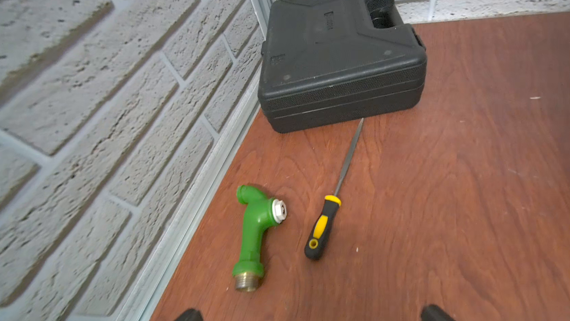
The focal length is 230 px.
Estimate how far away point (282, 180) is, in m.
0.274
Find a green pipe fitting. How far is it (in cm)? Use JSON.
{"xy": [255, 228], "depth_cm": 22.7}
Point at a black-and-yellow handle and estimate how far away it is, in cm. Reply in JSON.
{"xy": [323, 227], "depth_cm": 21.8}
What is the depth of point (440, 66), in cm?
31.3
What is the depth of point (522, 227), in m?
0.193
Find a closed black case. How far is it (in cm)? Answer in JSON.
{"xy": [341, 54], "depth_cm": 26.0}
